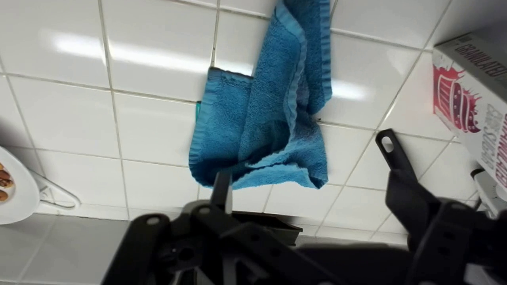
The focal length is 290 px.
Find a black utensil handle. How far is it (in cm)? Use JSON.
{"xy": [397, 159], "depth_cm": 39.0}
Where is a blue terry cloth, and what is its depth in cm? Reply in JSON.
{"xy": [258, 141], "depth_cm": 37.5}
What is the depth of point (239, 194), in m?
0.47
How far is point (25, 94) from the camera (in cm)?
34.3
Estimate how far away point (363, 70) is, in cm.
32.6
